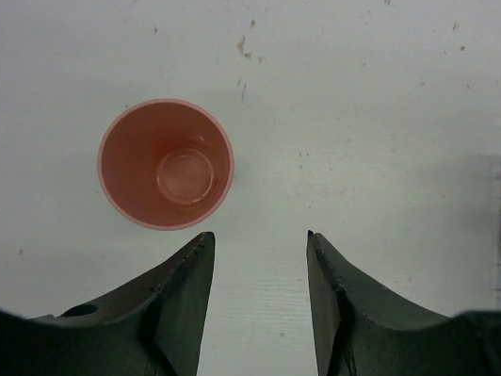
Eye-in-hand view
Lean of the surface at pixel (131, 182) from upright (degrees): 2
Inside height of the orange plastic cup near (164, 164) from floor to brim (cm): 14.5
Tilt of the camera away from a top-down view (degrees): 5
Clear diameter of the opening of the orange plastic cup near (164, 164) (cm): 8.0
